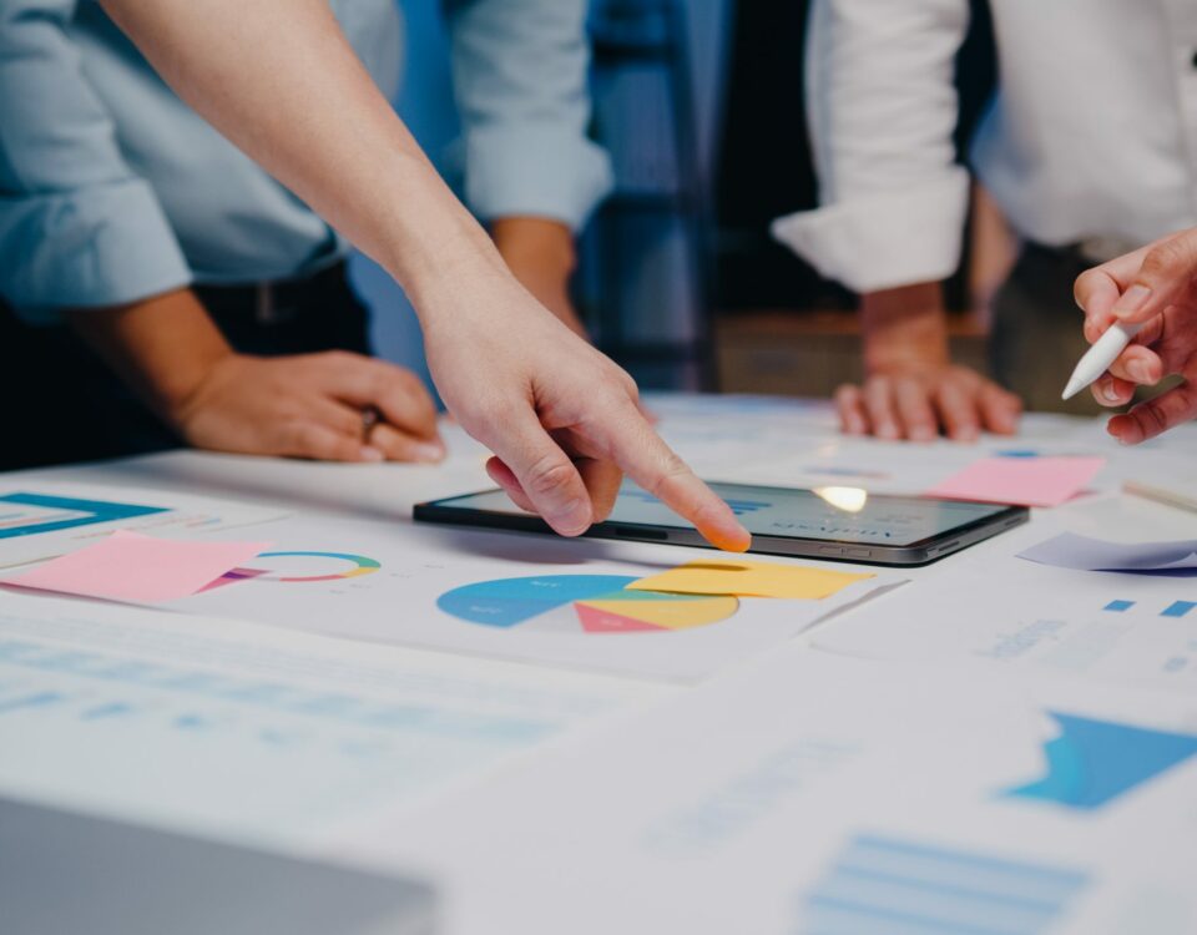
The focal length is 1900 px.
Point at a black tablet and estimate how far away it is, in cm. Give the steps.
Pixel: (774, 522)
Edges: (415, 513), (1019, 522)
Size in pixels = sqrt((1019 - 415)^2 + (522 - 513)^2) = 604 px
True size ≈ 24.5 cm
Depth = focal length * true size / size in pixels = 1900 * 24.5 / 604 = 77.1 cm
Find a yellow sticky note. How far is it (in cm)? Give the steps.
Pixel: (749, 581)
Edges: (627, 586), (872, 576)
Size in pixels = sqrt((872 - 627)^2 + (586 - 576)^2) = 245 px
True size ≈ 8.9 cm
Depth = focal length * true size / size in pixels = 1900 * 8.9 / 245 = 69.0 cm
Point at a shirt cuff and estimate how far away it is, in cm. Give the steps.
Pixel: (883, 234)
Edges: (778, 239), (963, 222)
Size in pixels = sqrt((963 - 778)^2 + (239 - 222)^2) = 186 px
True size ≈ 11.6 cm
Depth = focal length * true size / size in pixels = 1900 * 11.6 / 186 = 118.5 cm
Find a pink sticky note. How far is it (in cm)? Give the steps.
Pixel: (1020, 480)
Edges: (927, 491), (1101, 468)
Size in pixels = sqrt((1101 - 927)^2 + (491 - 468)^2) = 176 px
True size ≈ 8.2 cm
Depth = focal length * true size / size in pixels = 1900 * 8.2 / 176 = 88.5 cm
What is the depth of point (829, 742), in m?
0.549
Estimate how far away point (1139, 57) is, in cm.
112.5
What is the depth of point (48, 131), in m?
0.975
